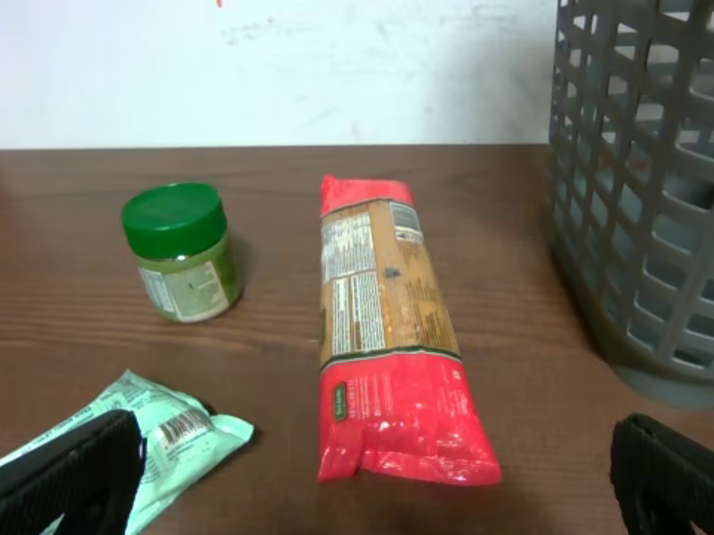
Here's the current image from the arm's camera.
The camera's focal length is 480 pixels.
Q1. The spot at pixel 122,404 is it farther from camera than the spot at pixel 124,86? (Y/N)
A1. N.

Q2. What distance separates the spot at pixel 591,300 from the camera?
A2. Approx. 31.2 cm.

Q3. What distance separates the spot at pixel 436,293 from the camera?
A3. Approx. 33.9 cm.

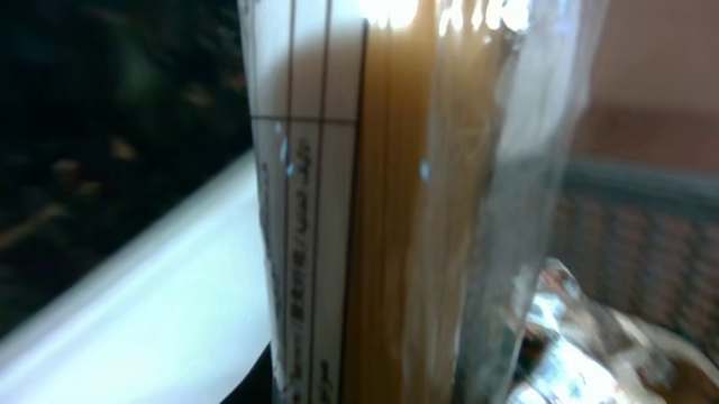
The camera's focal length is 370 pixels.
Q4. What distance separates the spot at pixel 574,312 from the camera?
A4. Approx. 41.0 cm.

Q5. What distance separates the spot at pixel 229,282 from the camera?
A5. Approx. 41.7 cm.

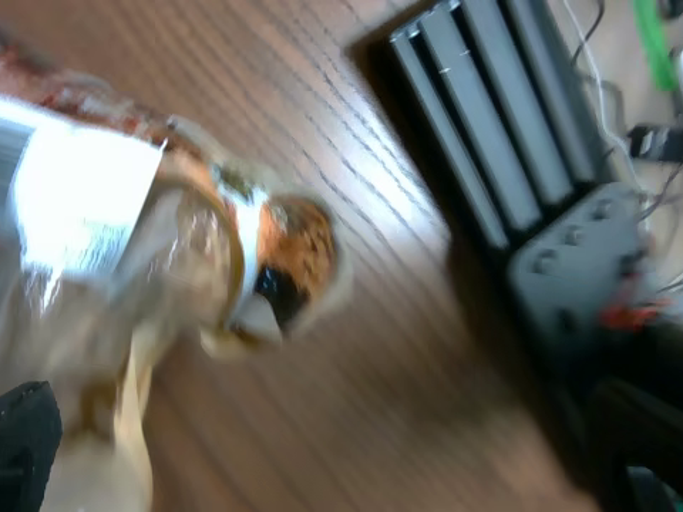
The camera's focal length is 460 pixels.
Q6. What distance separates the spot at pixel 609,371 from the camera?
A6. Approx. 23.0 cm.

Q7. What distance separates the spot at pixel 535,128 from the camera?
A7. Approx. 19.4 cm.

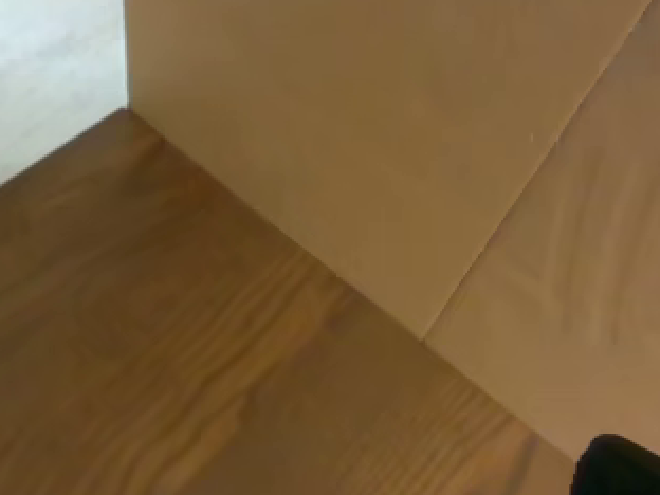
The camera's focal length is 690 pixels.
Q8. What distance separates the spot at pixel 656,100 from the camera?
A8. Approx. 39.7 cm.

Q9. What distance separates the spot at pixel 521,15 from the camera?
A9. Approx. 41.2 cm.

